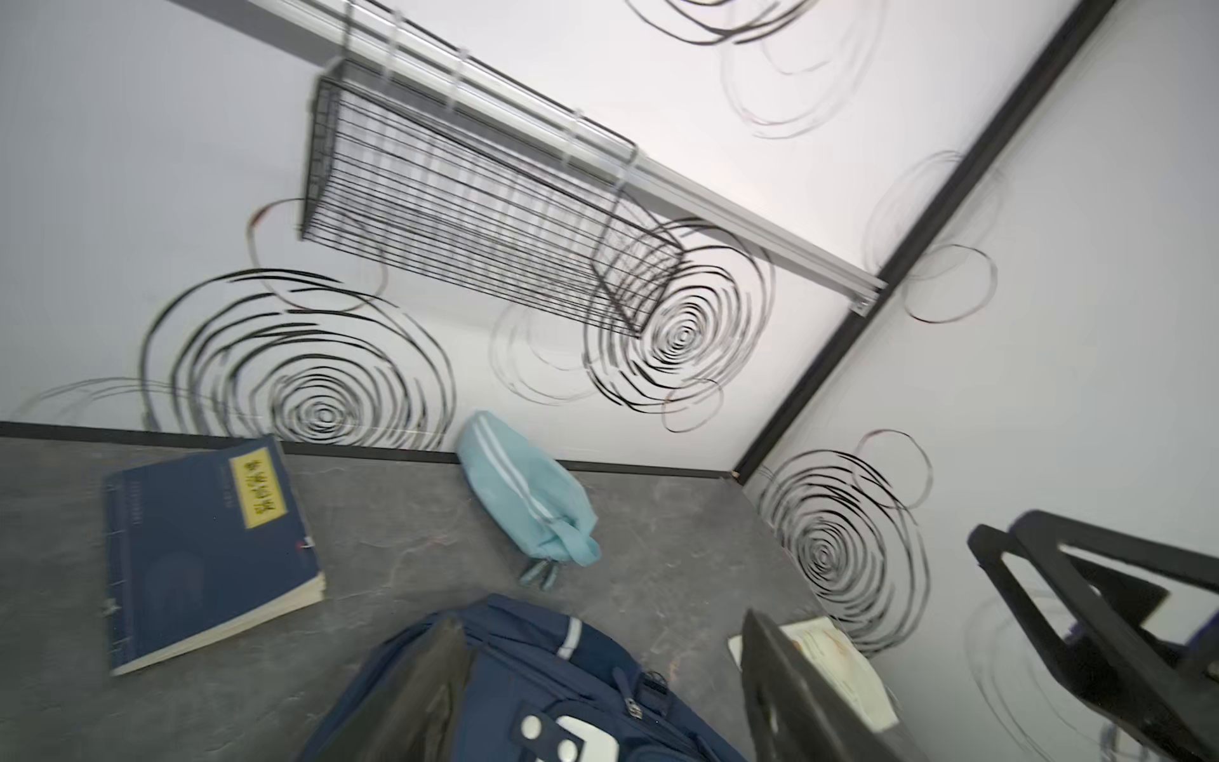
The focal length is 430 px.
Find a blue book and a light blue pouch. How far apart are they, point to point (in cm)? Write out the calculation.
Blue book: at (209, 546), depth ≈ 37.7 cm
Light blue pouch: at (535, 501), depth ≈ 54.0 cm
Offset in the image plane ≈ 26.3 cm
Depth offset = 54.0 - 37.7 = 16.3 cm
Total distance = sqrt(offset in the image plane^2 + depth offset^2) = sqrt(26.3^2 + 16.3^2) = 30.9 cm
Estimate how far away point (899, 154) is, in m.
0.602
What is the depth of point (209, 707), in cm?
31.3
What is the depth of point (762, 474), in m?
0.901
